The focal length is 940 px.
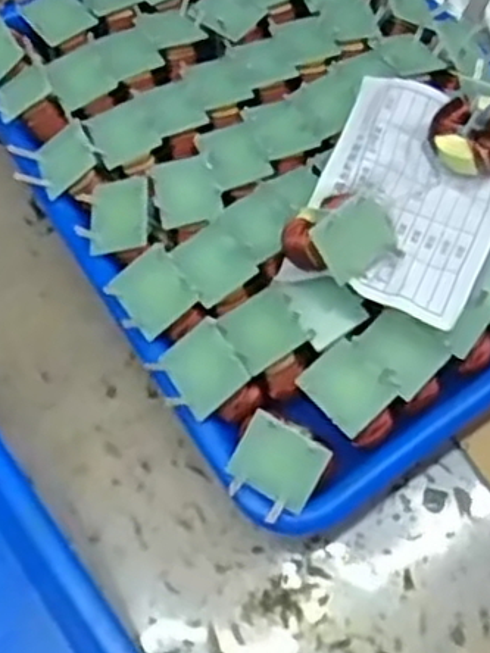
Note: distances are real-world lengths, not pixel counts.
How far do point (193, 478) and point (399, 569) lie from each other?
99 millimetres

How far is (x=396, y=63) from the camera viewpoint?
0.477m

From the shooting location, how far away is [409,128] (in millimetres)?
447

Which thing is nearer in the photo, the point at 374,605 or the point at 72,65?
the point at 374,605

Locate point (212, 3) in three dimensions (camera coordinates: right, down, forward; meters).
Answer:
(-0.019, -0.178, 0.501)

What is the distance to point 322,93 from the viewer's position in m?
0.470

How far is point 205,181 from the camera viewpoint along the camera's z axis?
0.446 m

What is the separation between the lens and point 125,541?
427 millimetres

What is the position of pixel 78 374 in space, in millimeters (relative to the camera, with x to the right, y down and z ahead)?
(-77, 21, 457)

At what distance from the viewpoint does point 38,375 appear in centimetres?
45.7

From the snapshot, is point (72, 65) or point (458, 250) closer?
point (458, 250)

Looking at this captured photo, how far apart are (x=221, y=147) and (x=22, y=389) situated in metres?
0.146

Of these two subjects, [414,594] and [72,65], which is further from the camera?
[72,65]

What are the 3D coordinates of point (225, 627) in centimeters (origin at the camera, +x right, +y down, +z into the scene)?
(-0.7, 12.2, 41.4)

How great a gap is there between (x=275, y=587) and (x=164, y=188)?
185mm

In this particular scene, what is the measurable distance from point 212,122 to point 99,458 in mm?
171

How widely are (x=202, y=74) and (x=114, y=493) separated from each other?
211mm

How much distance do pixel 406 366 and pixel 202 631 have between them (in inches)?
5.42

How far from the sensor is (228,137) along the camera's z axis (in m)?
0.459

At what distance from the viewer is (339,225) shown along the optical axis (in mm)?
397

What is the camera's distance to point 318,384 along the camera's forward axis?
16.22 inches
